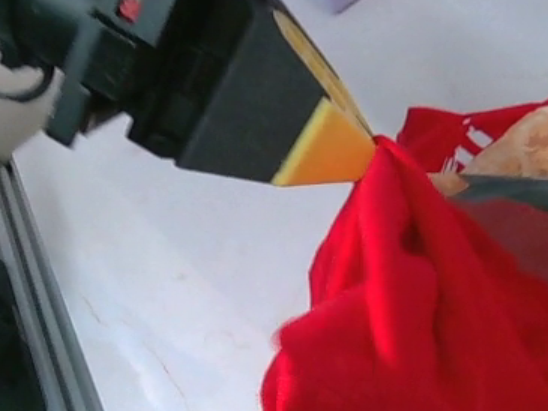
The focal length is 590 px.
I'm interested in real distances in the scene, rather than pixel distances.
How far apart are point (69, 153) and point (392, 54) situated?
1.110 ft

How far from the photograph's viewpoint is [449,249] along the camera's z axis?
18.1 centimetres

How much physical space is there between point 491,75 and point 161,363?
0.313 metres

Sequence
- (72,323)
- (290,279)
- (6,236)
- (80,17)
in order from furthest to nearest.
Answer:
(6,236)
(72,323)
(290,279)
(80,17)

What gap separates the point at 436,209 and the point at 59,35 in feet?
0.441

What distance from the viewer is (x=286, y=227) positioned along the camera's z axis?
429 mm

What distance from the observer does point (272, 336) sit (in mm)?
377

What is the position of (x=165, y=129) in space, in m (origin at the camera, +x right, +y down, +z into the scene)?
(-0.038, -0.026, 0.209)

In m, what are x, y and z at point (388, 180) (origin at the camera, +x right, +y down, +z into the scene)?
(0.037, -0.008, 0.193)

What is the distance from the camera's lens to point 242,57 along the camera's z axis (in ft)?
0.625

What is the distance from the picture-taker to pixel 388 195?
0.611 ft

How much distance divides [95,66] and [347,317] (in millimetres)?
103

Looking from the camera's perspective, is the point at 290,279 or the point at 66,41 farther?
the point at 290,279

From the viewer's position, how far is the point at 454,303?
0.175 meters

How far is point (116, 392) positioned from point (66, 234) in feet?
0.605

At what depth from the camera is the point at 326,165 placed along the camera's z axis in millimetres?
205

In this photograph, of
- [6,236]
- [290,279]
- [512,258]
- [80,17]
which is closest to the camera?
[80,17]

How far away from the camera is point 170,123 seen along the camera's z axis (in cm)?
20.7

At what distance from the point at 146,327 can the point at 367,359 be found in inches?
12.70

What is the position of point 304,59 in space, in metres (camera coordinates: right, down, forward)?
(0.010, -0.046, 0.192)

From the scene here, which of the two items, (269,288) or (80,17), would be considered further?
(269,288)

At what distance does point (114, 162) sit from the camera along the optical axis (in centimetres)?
57.0
